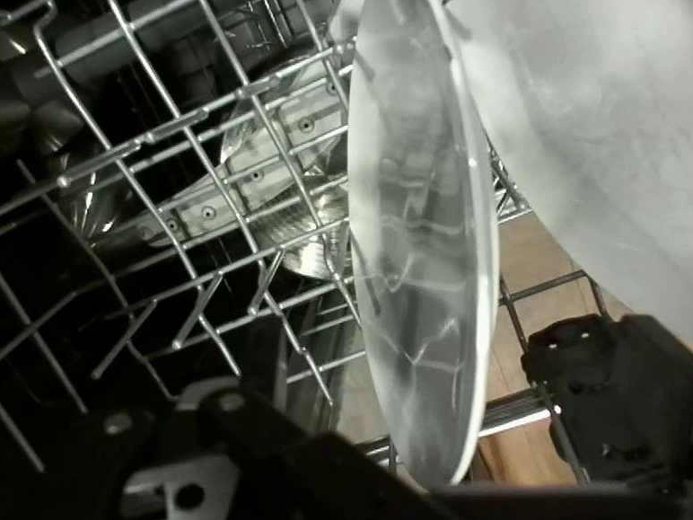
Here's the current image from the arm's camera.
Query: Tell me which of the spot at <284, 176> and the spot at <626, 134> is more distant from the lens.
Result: Probably the spot at <284, 176>.
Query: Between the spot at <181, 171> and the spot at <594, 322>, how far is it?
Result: I'd say 9.7 inches.
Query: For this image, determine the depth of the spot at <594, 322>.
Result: 14.4 inches.
